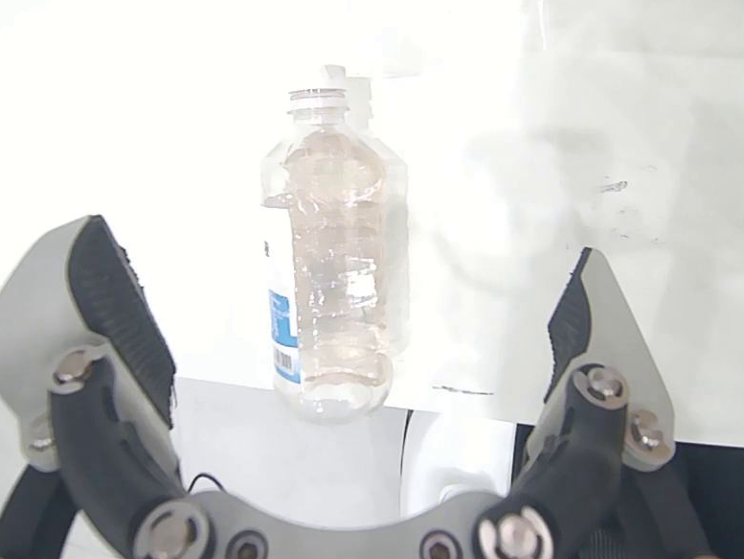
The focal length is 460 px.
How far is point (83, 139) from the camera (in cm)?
29.8
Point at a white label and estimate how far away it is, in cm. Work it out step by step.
Position in the image: (279, 242)
Edges: (276, 208), (287, 386)
Size in pixels = √((287 − 276)² + (386 − 208)²) = 178 px
Actual size ≈ 9.3 cm
Distance = focal length × actual size ÷ size in pixels = 460 × 9.3 ÷ 178 = 24.0 cm
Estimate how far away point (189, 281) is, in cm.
30.5
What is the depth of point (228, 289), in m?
0.300
